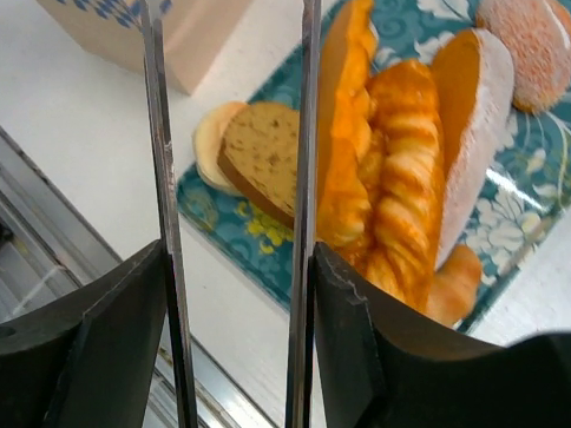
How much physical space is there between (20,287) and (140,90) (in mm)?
229

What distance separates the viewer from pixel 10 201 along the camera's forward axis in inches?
18.27

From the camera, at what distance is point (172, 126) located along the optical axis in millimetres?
450

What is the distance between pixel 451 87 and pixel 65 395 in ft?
1.13

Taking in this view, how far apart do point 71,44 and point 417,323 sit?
532 mm

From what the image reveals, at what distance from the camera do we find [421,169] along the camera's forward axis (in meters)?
0.30

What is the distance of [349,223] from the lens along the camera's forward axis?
29.1 cm

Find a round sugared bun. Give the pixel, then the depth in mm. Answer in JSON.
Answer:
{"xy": [524, 40], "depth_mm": 361}

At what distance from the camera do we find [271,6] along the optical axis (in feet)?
1.53

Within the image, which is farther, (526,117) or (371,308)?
(526,117)

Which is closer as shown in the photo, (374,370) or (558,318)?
(374,370)

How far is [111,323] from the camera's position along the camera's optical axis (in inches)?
3.51

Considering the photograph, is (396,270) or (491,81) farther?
(491,81)

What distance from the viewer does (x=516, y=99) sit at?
0.38m

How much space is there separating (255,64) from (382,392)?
0.43m

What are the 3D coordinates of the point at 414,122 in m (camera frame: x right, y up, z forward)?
(0.087, 0.063, 0.318)

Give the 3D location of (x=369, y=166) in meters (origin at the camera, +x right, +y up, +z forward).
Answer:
(0.057, 0.032, 0.319)

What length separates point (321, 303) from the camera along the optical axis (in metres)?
0.12

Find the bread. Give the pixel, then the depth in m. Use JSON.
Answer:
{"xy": [400, 159], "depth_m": 0.311}
